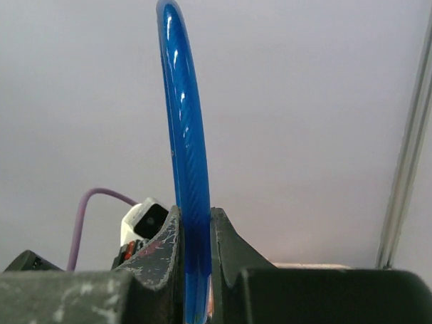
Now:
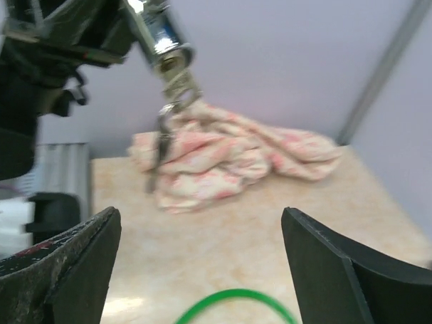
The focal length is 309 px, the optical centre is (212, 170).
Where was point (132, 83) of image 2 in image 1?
hidden
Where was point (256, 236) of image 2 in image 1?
out of view
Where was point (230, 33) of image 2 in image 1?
[236, 189]
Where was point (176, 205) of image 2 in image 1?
out of view
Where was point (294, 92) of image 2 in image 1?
[314, 226]
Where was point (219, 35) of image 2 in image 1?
[226, 193]
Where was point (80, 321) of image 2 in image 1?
on the gripper
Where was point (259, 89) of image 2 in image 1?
[277, 230]
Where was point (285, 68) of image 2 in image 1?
[298, 207]
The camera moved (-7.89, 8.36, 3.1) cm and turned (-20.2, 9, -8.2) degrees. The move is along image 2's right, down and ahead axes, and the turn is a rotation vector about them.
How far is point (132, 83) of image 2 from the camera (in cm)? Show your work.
Same point in image 1: hidden, so can't triangulate
Depth ~ 64.6 cm
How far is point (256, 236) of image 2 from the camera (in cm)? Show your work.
Same point in image 1: out of view, so can't triangulate
Depth ~ 61.0 cm
